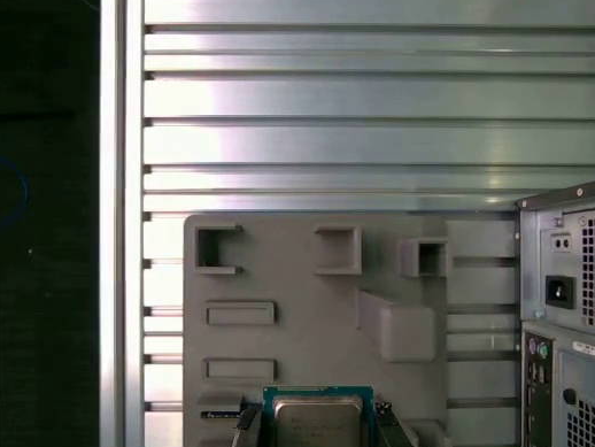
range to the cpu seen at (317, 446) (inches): 5.6
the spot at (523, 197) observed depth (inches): 15.4
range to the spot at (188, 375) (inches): 14.3
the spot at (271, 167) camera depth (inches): 15.3
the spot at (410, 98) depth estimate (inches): 15.5
